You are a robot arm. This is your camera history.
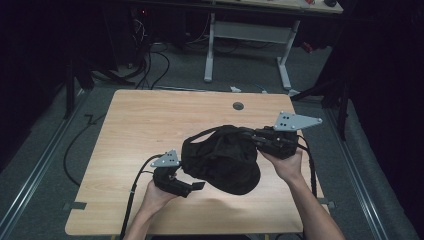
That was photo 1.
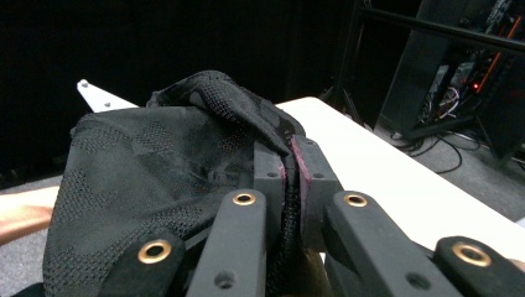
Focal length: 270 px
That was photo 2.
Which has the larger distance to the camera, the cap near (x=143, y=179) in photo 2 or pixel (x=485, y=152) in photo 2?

Pixel (x=485, y=152) in photo 2

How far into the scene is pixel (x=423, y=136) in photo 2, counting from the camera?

1.82 m

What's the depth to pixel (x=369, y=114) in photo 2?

1.78 m

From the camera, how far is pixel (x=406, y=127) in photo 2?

1.69 m

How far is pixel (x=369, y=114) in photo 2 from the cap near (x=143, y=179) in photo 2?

1.86 m

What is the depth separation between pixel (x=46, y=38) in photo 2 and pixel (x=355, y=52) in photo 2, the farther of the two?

0.65 m

